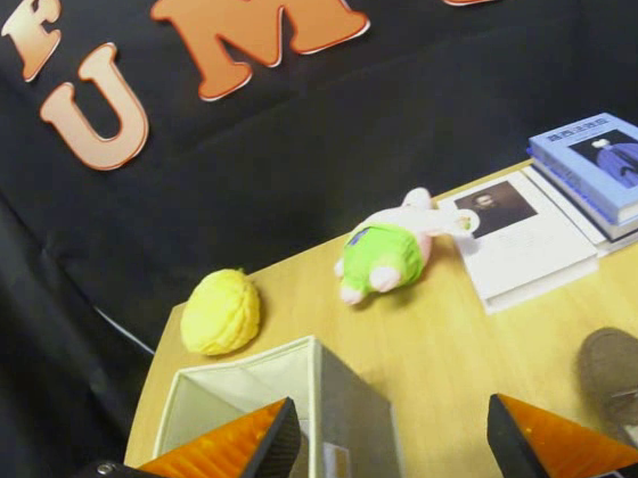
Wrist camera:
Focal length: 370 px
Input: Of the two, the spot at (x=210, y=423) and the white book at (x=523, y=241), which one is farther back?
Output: white book at (x=523, y=241)
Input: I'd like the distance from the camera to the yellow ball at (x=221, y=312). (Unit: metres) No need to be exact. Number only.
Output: 0.59
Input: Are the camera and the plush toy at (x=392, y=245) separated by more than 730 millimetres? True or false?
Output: False
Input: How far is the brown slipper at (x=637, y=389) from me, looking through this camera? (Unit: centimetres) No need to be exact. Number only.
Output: 19
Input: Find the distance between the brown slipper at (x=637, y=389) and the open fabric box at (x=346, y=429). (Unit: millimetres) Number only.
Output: 241
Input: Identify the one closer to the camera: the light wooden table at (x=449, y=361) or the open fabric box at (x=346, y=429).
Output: open fabric box
